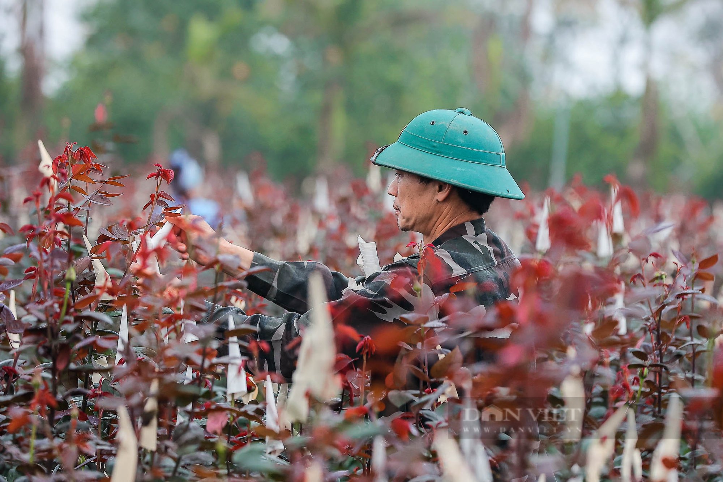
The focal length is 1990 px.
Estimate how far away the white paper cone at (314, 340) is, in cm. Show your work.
Opposite edges: (318, 271), (289, 422)
Physical span ≈ 21.0 cm
Span in the image = sqrt((318 - 289)^2 + (422 - 271)^2) = 154 px
Distance = focal length * physical span / span in the image = 1990 * 21.0 / 154 = 271.4 cm
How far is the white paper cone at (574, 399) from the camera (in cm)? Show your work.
Opposite edges: (570, 346), (576, 441)
Physical span ≈ 14.3 cm
Span in the image = sqrt((576 - 570)^2 + (441 - 346)^2) = 95 px
Distance = focal length * physical span / span in the image = 1990 * 14.3 / 95 = 299.5 cm
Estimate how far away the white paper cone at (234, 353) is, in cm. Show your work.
Opposite edges: (232, 315), (232, 399)
Physical span ≈ 12.7 cm
Span in the image = 399 - 315 = 84 px
Distance = focal length * physical span / span in the image = 1990 * 12.7 / 84 = 300.9 cm
